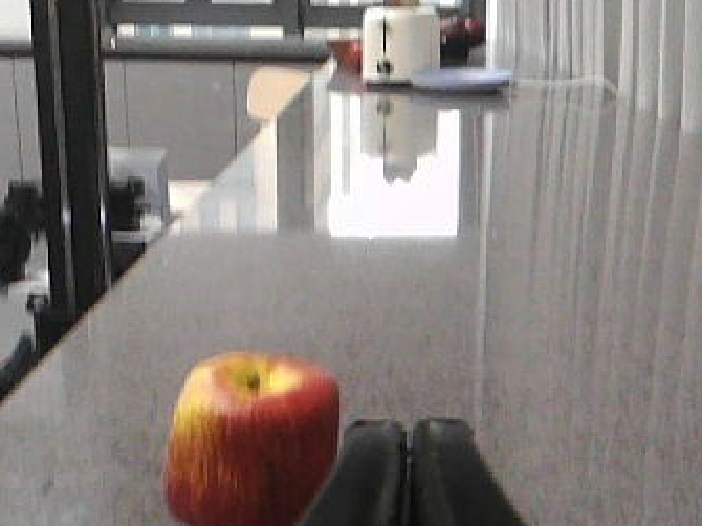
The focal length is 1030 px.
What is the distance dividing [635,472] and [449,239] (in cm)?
46.6

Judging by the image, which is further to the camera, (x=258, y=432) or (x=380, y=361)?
(x=380, y=361)

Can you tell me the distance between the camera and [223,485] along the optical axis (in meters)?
0.38

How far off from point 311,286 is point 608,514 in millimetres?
381

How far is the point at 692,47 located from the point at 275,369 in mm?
1353

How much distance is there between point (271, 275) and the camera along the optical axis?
808 mm

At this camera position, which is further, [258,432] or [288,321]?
[288,321]

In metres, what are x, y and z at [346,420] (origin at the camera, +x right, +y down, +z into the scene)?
(-0.002, 0.081, 0.532)

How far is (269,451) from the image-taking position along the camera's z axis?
377 millimetres

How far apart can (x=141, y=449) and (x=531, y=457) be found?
0.18m

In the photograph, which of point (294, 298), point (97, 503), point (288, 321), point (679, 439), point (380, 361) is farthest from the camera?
point (294, 298)

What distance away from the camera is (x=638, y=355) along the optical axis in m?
0.62

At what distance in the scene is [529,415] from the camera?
1.735ft

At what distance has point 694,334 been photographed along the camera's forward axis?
654 mm

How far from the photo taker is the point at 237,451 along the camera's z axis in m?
0.38

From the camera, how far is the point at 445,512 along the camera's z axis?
9.8 cm

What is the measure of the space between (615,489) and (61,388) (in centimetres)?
30.3

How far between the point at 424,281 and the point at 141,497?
0.37 meters

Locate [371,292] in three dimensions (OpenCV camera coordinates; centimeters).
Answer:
(1.6, 2.2, 75.8)

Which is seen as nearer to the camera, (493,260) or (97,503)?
(97,503)

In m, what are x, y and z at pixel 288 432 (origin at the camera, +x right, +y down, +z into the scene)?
(-0.022, 0.062, 0.378)

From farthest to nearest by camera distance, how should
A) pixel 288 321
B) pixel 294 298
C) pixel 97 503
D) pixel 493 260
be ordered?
1. pixel 493 260
2. pixel 294 298
3. pixel 288 321
4. pixel 97 503

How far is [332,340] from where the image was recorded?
0.65m
